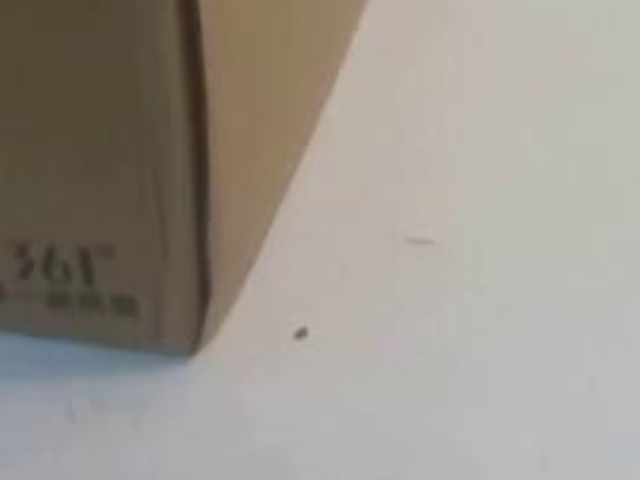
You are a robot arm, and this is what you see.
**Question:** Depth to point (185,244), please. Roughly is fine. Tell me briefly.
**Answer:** Approximately 32 cm.

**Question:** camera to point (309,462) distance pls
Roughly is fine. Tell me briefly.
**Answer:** Looks like 33 cm.

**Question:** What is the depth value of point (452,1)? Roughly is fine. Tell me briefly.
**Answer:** Roughly 48 cm from the viewpoint.

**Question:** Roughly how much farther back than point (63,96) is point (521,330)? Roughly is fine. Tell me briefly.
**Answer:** By about 6 cm.

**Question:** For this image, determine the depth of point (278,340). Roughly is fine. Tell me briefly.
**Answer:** Depth: 36 cm.

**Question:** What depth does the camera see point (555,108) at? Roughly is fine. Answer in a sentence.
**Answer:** I'd estimate 43 cm.

